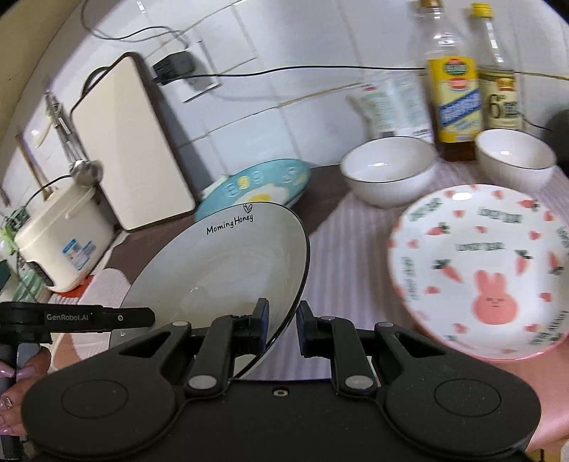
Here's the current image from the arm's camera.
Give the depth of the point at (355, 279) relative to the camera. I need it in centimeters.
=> 25.4 centimeters.
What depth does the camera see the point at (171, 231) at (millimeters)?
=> 496 millimeters.
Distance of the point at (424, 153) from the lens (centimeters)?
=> 28.4 centimeters.
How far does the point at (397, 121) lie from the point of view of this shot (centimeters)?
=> 34.0 centimeters.
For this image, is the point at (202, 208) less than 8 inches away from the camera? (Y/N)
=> N.
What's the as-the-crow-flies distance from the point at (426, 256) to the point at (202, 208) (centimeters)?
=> 36.1 centimeters.
